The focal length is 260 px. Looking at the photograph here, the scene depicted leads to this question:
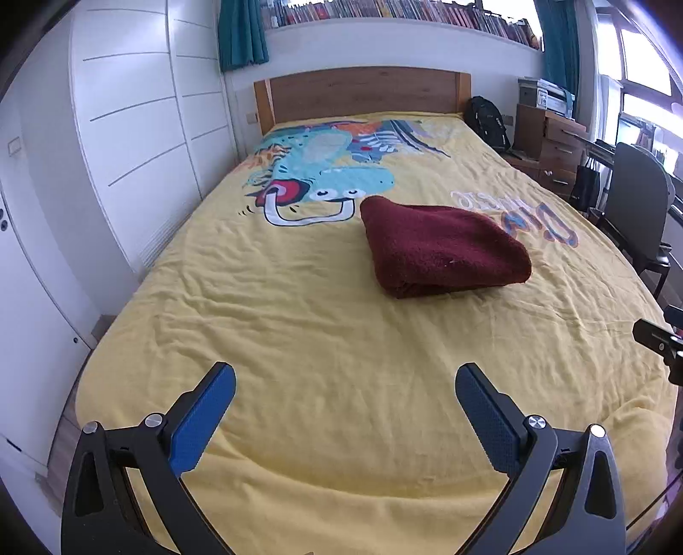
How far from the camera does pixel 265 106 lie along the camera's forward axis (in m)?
1.509

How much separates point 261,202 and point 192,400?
0.739m

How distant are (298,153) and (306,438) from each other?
1.234 metres

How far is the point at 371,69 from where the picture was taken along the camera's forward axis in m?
1.324

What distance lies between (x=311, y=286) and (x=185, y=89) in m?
1.496

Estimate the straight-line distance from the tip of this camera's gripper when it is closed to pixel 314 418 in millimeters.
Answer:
190

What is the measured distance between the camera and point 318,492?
0.215 m

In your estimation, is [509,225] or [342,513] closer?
[342,513]

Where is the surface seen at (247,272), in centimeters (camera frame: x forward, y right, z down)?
(47.6, -18.0, -2.9)

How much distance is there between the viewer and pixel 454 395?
0.277 metres

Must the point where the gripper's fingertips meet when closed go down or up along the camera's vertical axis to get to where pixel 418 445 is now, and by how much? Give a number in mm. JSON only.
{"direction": "down", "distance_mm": 140}

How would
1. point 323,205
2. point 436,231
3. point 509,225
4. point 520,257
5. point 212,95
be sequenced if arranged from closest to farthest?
point 520,257
point 436,231
point 509,225
point 323,205
point 212,95

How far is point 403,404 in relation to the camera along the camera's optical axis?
28.1 centimetres

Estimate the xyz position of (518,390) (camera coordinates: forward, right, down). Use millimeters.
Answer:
(261, 227, 132)

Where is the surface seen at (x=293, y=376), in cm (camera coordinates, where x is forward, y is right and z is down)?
(31.7, -6.2, 11.4)

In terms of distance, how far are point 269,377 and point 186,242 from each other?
509 mm

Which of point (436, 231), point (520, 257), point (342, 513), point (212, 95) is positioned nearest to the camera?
point (342, 513)

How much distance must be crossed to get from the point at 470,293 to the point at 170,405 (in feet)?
1.594

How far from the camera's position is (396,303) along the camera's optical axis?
39.0cm

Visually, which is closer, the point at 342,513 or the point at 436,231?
the point at 342,513

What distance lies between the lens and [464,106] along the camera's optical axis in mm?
1413

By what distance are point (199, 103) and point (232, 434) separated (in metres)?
1.753

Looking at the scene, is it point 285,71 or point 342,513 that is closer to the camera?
point 342,513

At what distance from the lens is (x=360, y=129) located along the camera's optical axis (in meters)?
1.330

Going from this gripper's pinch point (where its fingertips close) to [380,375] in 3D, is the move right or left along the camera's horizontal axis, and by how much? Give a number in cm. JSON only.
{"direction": "right", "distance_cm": 4.7}

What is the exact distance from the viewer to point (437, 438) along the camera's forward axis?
0.246m

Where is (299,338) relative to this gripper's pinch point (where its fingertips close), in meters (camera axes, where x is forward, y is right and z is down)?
(0.230, -0.059, 0.036)
